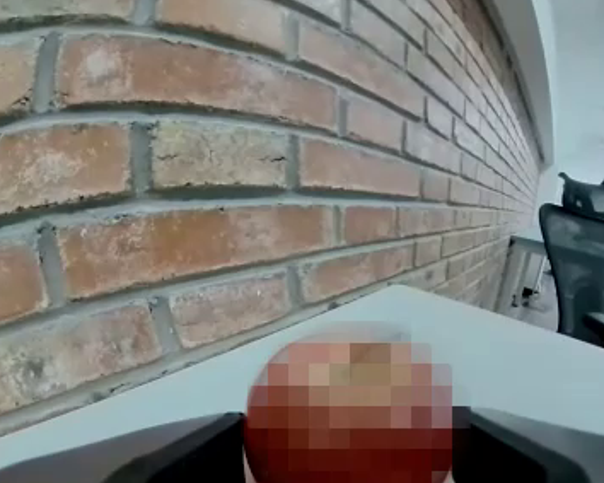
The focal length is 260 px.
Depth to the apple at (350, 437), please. Maybe 6.1 centimeters.
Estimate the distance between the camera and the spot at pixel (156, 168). Maybe 16.7 centimeters.
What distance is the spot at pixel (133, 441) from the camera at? It's about 5.9 centimeters away.
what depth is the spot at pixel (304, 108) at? That's 23.1 centimeters.
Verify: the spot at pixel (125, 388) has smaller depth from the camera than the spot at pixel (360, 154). yes
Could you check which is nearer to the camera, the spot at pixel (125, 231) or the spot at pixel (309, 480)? Pretty sure it's the spot at pixel (309, 480).
